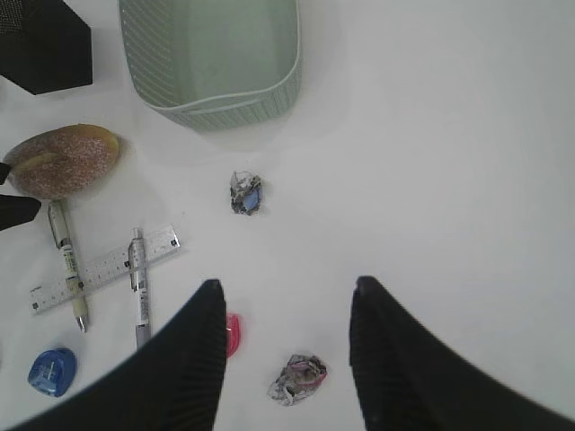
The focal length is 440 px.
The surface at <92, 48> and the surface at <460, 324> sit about 48 cm from each other.
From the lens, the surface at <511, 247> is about 40 cm away.
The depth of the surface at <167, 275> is 44 cm.
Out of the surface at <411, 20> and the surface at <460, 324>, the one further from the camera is the surface at <411, 20>.
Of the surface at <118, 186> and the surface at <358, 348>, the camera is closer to the surface at <358, 348>.
